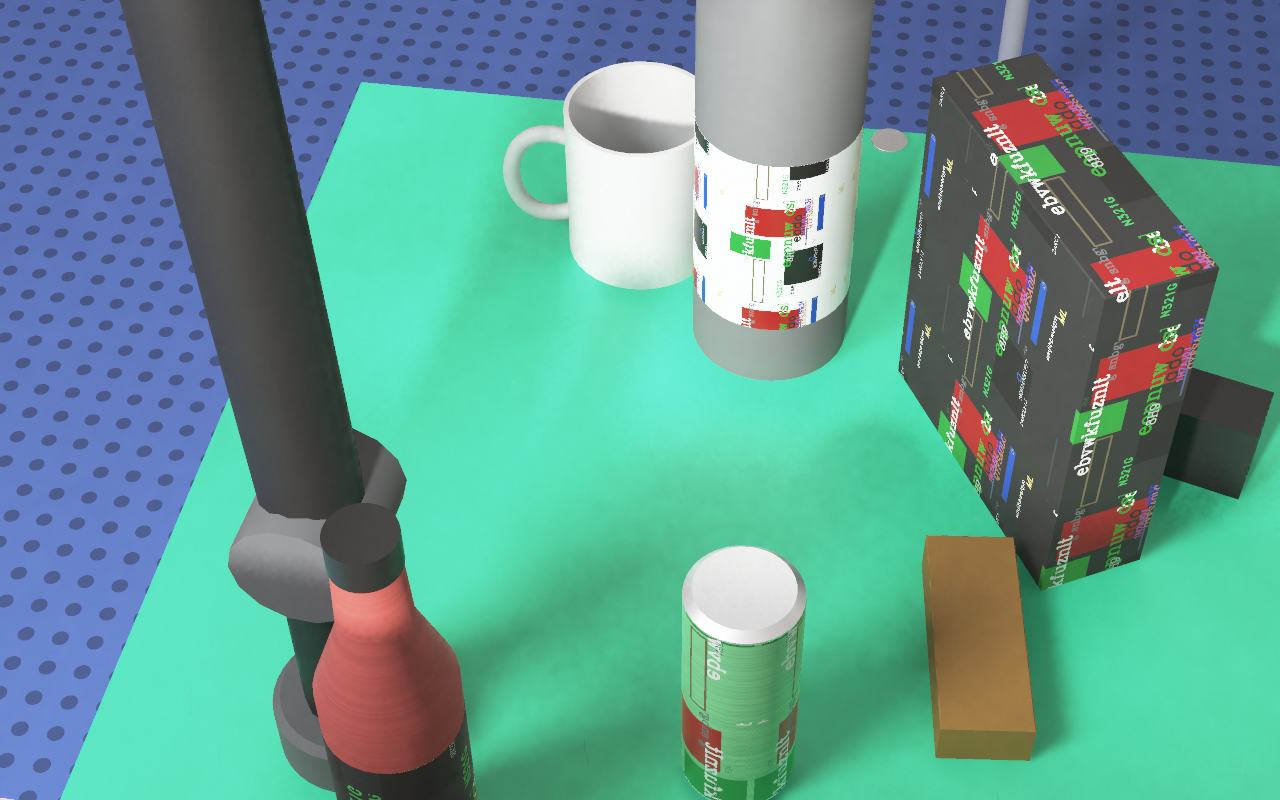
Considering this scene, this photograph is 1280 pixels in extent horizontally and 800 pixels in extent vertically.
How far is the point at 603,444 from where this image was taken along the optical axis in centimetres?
107.6

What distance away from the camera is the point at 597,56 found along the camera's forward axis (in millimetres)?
2752

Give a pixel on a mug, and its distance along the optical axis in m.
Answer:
(621,190), 1.107 m

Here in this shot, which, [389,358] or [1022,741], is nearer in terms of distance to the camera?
[1022,741]

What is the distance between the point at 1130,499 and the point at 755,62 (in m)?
0.282

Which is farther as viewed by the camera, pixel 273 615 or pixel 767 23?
pixel 273 615

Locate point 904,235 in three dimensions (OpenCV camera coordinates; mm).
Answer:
(159, -99, 1190)

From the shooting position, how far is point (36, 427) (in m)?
2.280

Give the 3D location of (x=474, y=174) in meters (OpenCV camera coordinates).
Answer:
(-0.103, -0.141, 1.234)

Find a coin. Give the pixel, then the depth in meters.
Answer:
(889, 141), 1.248 meters

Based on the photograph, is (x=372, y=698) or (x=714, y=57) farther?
(x=714, y=57)

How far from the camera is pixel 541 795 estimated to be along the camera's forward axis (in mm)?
925

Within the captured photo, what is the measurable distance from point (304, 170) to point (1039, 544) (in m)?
1.765

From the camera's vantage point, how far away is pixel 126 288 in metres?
2.439

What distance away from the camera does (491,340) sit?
1133 millimetres

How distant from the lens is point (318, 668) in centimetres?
79.5

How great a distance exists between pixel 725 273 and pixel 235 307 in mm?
396

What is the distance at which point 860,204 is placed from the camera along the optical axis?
121.0 cm

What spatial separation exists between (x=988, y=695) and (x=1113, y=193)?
24.1 cm
